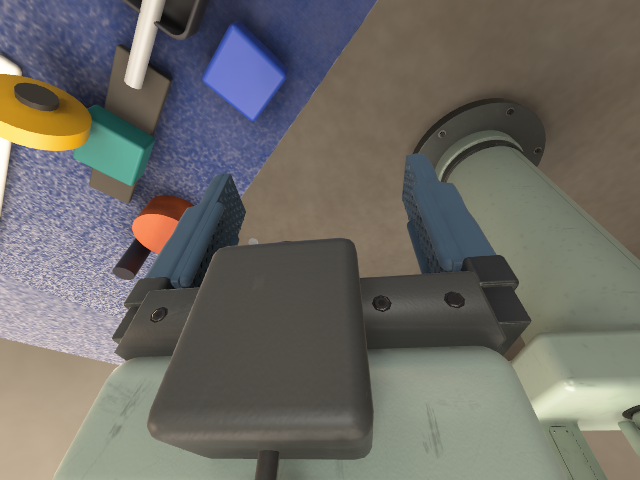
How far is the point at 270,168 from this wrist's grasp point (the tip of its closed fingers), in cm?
101.5

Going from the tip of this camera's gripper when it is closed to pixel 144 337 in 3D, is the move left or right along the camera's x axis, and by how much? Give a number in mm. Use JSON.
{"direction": "left", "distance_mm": 45}

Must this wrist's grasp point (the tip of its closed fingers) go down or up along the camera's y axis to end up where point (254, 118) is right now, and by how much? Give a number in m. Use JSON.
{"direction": "up", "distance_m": 0.073}

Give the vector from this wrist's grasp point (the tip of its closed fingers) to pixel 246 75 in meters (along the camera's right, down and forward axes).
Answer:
(-0.056, -0.096, 0.054)

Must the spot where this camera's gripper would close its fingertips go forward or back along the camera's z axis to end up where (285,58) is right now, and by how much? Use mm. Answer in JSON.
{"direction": "forward", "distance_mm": 64}

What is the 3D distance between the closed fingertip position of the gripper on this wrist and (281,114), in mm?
132

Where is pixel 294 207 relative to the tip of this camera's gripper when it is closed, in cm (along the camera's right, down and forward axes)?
(-11.8, -12.0, 109.7)

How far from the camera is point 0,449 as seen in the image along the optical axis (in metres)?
1.39

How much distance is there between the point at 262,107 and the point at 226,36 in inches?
2.02

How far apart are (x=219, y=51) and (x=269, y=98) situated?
1.80 inches

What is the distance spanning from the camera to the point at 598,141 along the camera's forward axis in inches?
39.83

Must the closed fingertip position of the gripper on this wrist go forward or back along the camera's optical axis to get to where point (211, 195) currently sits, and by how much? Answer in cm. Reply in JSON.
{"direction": "back", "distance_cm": 2.0}

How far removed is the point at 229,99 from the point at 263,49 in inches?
1.82

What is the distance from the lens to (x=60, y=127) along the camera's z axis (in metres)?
0.19

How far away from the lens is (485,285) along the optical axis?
79 millimetres

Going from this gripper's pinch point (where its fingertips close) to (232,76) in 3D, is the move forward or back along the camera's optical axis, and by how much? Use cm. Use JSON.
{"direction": "forward", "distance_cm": 5.4}

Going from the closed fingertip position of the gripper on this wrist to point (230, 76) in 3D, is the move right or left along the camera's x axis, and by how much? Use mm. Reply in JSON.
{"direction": "left", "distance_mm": 69}

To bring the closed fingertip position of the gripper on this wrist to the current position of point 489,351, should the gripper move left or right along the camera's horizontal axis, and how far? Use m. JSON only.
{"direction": "right", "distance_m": 0.037}

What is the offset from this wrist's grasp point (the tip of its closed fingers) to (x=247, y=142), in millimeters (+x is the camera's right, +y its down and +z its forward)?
(-72, -66, 114)

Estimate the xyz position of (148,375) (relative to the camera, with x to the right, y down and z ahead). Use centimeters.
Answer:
(-4.0, 3.1, 6.2)
